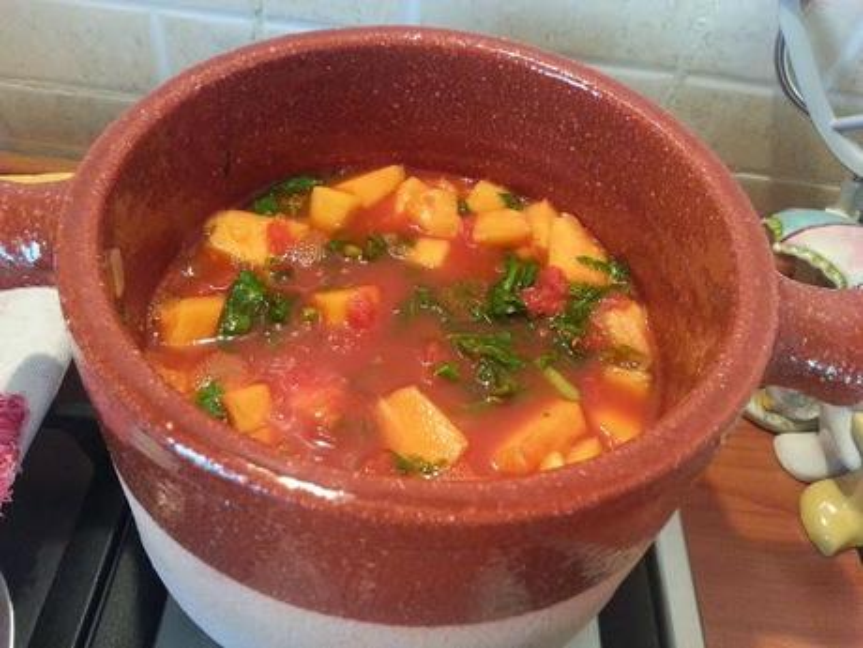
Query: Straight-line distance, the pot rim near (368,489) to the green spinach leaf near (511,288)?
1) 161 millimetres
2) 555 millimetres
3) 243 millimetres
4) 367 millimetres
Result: 1) 161 millimetres
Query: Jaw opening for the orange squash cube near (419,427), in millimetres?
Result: 19 millimetres
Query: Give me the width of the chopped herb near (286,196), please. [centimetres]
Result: 1.4 centimetres
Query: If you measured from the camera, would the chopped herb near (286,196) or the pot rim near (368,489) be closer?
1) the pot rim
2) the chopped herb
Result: 1) the pot rim
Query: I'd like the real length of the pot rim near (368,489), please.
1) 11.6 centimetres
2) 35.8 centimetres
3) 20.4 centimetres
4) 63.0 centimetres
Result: 3) 20.4 centimetres
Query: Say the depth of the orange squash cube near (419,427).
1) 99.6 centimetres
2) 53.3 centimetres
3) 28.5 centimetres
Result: 2) 53.3 centimetres
